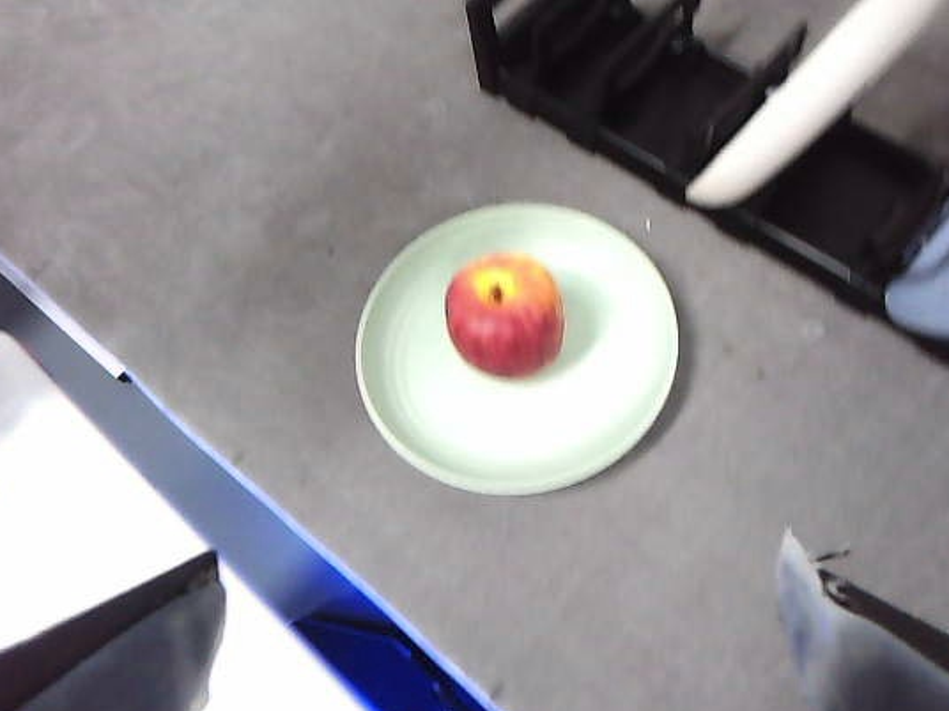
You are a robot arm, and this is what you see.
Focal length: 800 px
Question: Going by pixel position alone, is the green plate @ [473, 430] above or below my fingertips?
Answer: above

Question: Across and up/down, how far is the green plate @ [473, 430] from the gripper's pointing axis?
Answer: 0.8 in left, then 4.4 in down

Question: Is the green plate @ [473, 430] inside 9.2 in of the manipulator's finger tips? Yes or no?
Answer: no

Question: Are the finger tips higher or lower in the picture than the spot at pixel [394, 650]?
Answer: higher

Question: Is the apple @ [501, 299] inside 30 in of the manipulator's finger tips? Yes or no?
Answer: yes

